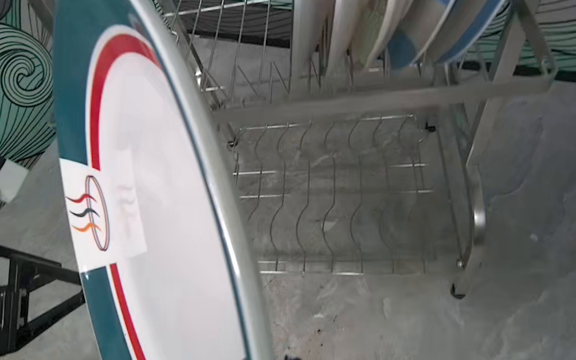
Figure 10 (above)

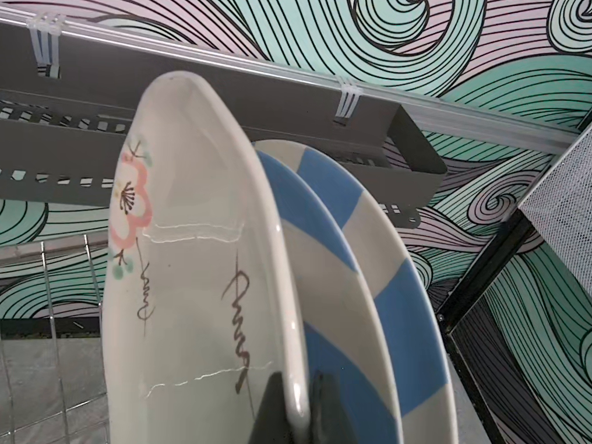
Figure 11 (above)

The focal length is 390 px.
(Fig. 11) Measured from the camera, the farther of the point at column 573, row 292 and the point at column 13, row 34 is the point at column 573, row 292.
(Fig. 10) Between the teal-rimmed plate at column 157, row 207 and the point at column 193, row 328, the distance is 0.05 m.
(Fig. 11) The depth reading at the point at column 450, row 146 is 0.53 m.
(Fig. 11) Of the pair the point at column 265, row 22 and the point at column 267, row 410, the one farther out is the point at column 265, row 22.
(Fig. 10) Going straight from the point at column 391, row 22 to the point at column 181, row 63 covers 0.16 m.
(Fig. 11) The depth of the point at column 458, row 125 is 0.46 m.
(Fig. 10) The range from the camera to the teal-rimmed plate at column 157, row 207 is 0.17 m.
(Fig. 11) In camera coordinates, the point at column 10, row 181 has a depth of 0.25 m.
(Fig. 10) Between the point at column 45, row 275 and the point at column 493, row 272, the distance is 0.47 m.
